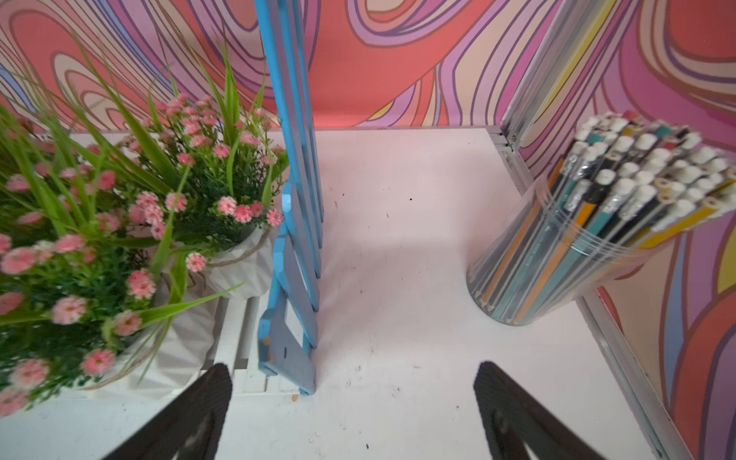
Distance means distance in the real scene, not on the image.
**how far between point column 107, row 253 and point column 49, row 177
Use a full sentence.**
A string stretched from point column 107, row 253 to point column 49, row 177 would measure 3.1 inches.

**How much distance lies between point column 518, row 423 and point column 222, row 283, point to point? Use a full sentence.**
The vector from point column 518, row 423 to point column 222, row 283 has a length of 9.4 inches.

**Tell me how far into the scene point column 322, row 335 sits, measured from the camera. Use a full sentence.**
The camera is separated from point column 322, row 335 by 10.7 inches.

